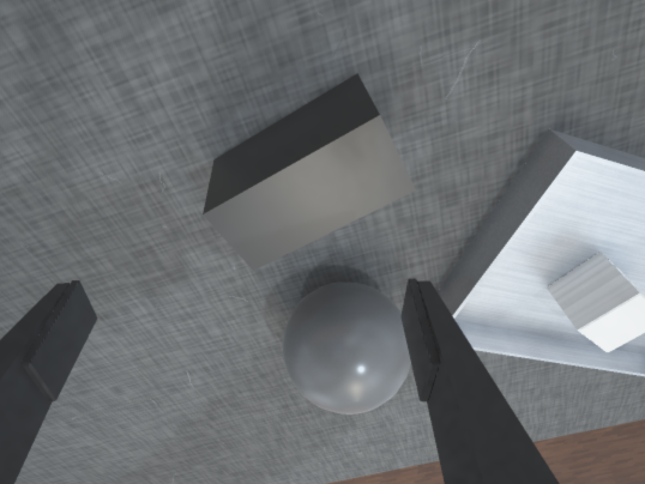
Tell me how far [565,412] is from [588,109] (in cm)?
26.4

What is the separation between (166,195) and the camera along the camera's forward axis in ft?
0.632

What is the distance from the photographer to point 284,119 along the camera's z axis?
6.87 inches

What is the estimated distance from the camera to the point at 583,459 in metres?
1.921

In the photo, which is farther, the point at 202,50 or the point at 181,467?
the point at 181,467

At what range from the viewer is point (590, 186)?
0.210 meters

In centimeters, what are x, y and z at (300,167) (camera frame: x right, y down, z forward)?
(-0.8, -2.5, 14.3)

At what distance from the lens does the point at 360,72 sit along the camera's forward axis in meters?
0.169

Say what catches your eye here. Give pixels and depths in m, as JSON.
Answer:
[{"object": "cube", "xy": [604, 303], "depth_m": 0.222}, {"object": "block", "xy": [306, 176], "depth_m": 0.146}, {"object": "ball", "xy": [345, 348], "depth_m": 0.187}, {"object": "tray", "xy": [565, 242], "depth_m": 0.231}]

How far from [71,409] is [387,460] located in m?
0.260

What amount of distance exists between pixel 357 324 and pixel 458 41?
12.0 centimetres

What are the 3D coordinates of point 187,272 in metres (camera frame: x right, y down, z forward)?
(-0.071, 0.016, 0.221)

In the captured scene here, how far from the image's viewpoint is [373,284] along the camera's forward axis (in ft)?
0.788

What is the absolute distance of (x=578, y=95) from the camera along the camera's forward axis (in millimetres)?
185

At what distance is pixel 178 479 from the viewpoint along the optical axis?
364 millimetres

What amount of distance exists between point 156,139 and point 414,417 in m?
0.277
